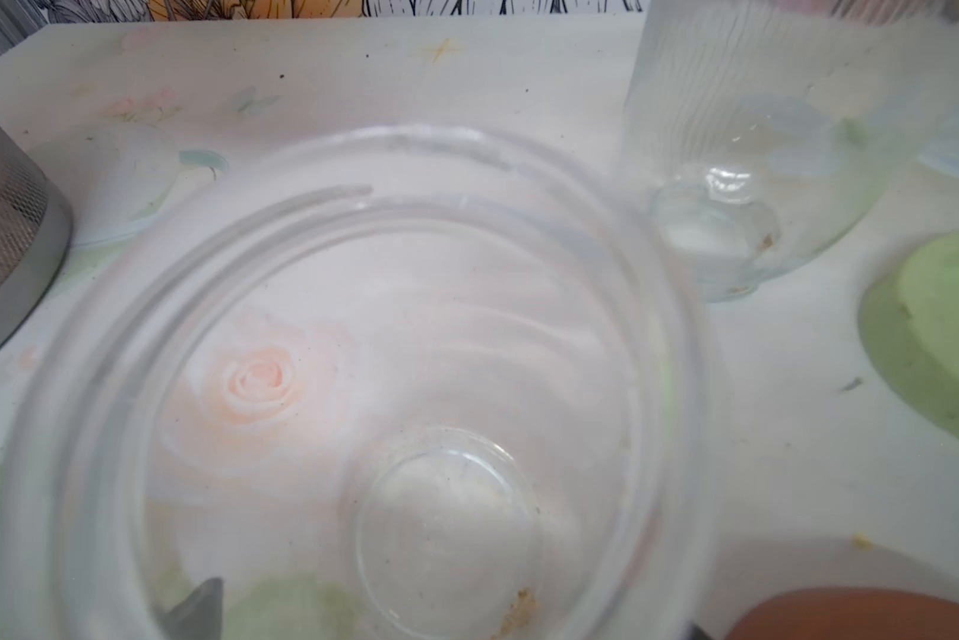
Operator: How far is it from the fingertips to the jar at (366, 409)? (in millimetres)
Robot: 78 mm
